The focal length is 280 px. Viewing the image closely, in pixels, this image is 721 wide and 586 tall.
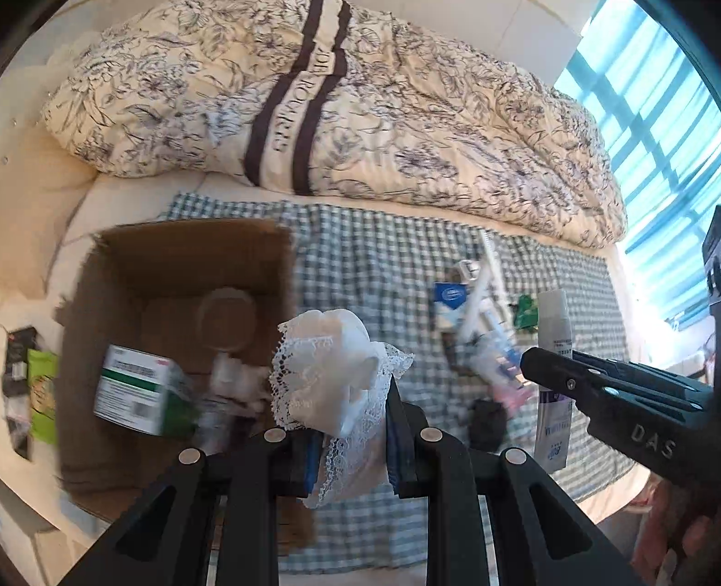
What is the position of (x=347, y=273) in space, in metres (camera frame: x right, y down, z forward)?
(-0.018, -0.027, 0.395)

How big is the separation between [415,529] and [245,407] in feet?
0.832

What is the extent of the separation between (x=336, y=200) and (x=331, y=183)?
0.106 ft

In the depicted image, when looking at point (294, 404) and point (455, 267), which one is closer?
point (294, 404)

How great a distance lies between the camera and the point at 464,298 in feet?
1.346

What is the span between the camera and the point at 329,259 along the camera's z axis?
39.8cm

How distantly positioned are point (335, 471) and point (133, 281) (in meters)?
0.315

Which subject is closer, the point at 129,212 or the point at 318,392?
the point at 318,392

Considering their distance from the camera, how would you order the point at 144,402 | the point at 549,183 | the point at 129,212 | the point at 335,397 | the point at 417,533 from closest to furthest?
the point at 335,397 < the point at 144,402 < the point at 417,533 < the point at 129,212 < the point at 549,183

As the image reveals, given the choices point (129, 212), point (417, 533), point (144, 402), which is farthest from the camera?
point (129, 212)

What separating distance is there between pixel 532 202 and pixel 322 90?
0.497m

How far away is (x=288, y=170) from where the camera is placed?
428 mm

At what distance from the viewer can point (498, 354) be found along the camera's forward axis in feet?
1.240

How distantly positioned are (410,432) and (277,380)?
0.048m

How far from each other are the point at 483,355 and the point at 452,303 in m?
0.091

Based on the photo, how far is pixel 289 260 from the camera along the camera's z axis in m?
0.246

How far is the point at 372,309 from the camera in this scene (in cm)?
37.7

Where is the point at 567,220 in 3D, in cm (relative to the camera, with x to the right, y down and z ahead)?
(50.1, -18.2, 53.3)

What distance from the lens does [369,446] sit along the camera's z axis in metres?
0.089

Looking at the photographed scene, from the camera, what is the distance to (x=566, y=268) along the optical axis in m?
0.501

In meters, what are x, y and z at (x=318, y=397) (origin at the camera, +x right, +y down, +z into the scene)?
(-0.013, 0.033, 0.084)

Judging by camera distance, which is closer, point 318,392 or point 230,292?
point 318,392

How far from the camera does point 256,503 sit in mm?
49
